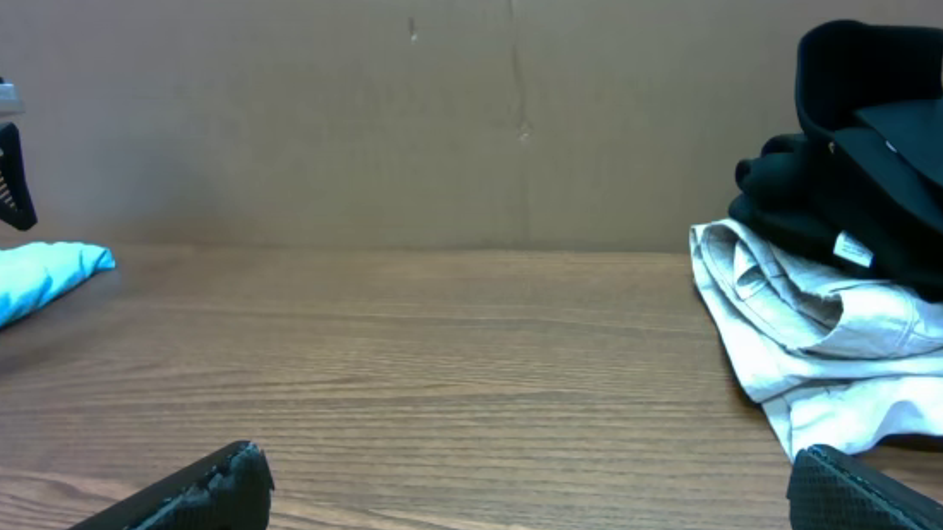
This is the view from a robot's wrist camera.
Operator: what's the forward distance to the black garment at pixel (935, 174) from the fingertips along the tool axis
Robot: 230 millimeters
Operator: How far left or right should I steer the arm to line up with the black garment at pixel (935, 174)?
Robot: right by 224 millimeters
